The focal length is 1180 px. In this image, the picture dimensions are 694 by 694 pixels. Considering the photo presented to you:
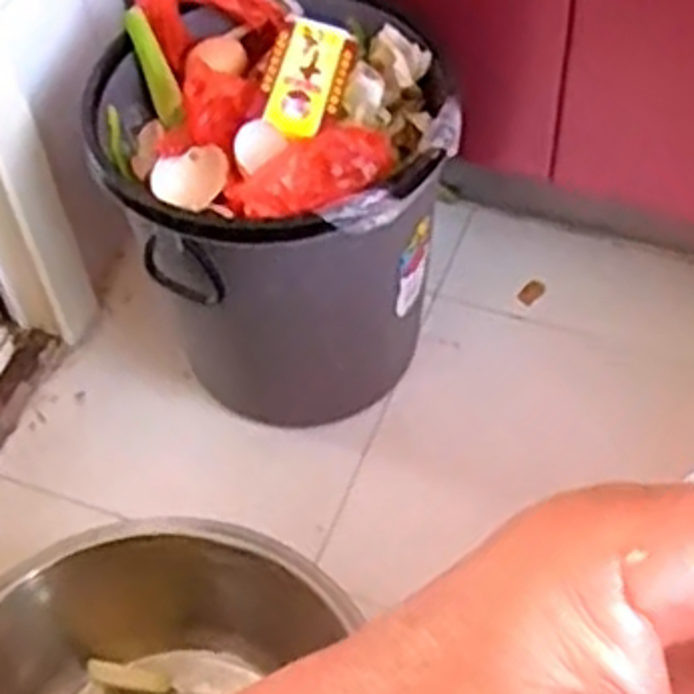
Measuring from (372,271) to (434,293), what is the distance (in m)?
0.21

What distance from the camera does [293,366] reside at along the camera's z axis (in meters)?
0.94

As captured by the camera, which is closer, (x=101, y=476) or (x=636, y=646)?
(x=636, y=646)

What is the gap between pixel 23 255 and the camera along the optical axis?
1010 millimetres

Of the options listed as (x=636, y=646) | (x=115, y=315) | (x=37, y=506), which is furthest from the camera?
(x=115, y=315)

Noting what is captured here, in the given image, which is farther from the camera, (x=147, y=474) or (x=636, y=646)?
(x=147, y=474)

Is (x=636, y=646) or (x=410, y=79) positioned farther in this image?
(x=410, y=79)

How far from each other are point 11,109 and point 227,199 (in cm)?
22.3

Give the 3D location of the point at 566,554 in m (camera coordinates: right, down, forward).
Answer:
(0.036, 0.034, 0.195)

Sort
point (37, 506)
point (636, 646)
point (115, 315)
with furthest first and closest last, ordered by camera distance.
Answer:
1. point (115, 315)
2. point (37, 506)
3. point (636, 646)

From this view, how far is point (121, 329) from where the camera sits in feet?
3.49

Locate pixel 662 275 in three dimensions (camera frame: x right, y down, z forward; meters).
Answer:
(0.289, -0.065, 1.087)

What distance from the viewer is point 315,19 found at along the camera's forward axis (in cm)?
90.4

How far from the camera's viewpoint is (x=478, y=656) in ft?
0.64

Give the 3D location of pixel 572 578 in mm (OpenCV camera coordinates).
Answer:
(37, 38, 191)

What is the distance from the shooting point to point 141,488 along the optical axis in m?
0.98

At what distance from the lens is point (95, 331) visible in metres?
1.07

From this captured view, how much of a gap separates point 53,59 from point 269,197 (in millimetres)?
267

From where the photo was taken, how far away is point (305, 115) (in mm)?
823

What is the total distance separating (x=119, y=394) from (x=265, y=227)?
1.117ft

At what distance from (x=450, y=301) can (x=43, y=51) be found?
0.41m

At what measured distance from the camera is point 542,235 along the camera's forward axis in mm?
1123

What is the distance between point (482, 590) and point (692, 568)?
0.04 m
